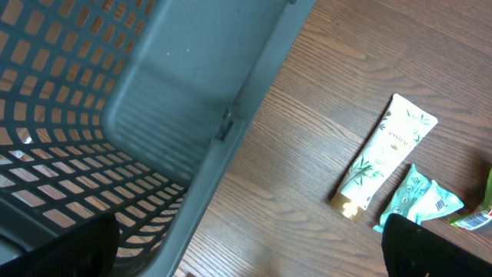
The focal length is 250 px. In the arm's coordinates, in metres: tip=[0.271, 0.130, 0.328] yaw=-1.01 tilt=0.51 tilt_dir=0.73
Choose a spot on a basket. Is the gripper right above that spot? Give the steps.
Basket: pixel (137, 76)
Going straight down, the gripper lands at: (265, 168)
Offset right in the image ~ -0.238 m
Offset up in the image ~ 0.167 m
Image right, in the arm's axes = (cos(yaw), sin(yaw)) = (cos(-1.01), sin(-1.01)) = (0.532, -0.847)
Image up, in the arm's axes = (-sin(yaw), cos(yaw)) = (0.847, 0.532)
Move = offset right * image right + offset up * image up = -0.238 * (0.532, -0.847) + 0.167 * (0.847, 0.532) = (0.015, 0.290) m
Goal = tip + move = (0.271, 0.130) + (0.015, 0.290) = (0.286, 0.420) m
Distance to move = sqrt(0.015**2 + 0.290**2) = 0.290 m
Lined up (within 0.02 m)? 0.290 >= 0.02, so no
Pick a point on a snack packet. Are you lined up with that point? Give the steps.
Snack packet: pixel (472, 221)
Going straight down, the gripper lands at: (265, 168)
Offset right in the image ~ 0.310 m
Offset up in the image ~ -0.073 m
Image right, in the arm's axes = (cos(yaw), sin(yaw)) = (cos(-1.01), sin(-1.01)) = (0.532, -0.847)
Image up, in the arm's axes = (-sin(yaw), cos(yaw)) = (0.847, 0.532)
Move = offset right * image right + offset up * image up = 0.310 * (0.532, -0.847) + (-0.073) * (0.847, 0.532) = (0.103, -0.301) m
Goal = tip + move = (0.271, 0.130) + (0.103, -0.301) = (0.374, -0.171) m
Distance to move = sqrt(0.103**2 + (-0.301)**2) = 0.318 m
Lined up (within 0.02 m)? 0.318 >= 0.02, so no
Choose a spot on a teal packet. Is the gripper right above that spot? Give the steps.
Teal packet: pixel (423, 201)
Going straight down, the gripper lands at: (265, 168)
Offset right in the image ~ 0.235 m
Offset up in the image ~ -0.041 m
Image right, in the arm's axes = (cos(yaw), sin(yaw)) = (cos(-1.01), sin(-1.01)) = (0.532, -0.847)
Image up, in the arm's axes = (-sin(yaw), cos(yaw)) = (0.847, 0.532)
Move = offset right * image right + offset up * image up = 0.235 * (0.532, -0.847) + (-0.041) * (0.847, 0.532) = (0.090, -0.221) m
Goal = tip + move = (0.271, 0.130) + (0.090, -0.221) = (0.361, -0.091) m
Distance to move = sqrt(0.090**2 + (-0.221)**2) = 0.239 m
Lined up (within 0.02 m)? 0.239 >= 0.02, so no
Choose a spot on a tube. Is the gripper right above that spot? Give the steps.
Tube: pixel (407, 123)
Going straight down, the gripper lands at: (265, 168)
Offset right in the image ~ 0.225 m
Offset up in the image ~ 0.076 m
Image right, in the arm's axes = (cos(yaw), sin(yaw)) = (cos(-1.01), sin(-1.01)) = (0.532, -0.847)
Image up, in the arm's axes = (-sin(yaw), cos(yaw)) = (0.847, 0.532)
Move = offset right * image right + offset up * image up = 0.225 * (0.532, -0.847) + 0.076 * (0.847, 0.532) = (0.184, -0.150) m
Goal = tip + move = (0.271, 0.130) + (0.184, -0.150) = (0.455, -0.020) m
Distance to move = sqrt(0.184**2 + (-0.150)**2) = 0.237 m
Lined up (within 0.02 m)? 0.237 >= 0.02, so no
